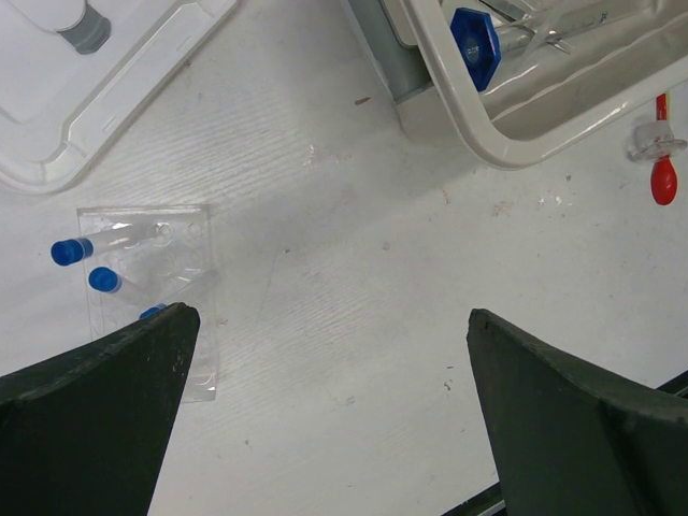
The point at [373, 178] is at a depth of 13.9 in.
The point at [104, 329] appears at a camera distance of 12.9 in.
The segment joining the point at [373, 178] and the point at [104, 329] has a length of 8.8 in.
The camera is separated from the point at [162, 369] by 4.9 in.
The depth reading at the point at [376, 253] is 14.2 in.
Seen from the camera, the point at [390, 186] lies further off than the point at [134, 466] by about 9.8 in.
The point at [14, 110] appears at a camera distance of 11.7 in.
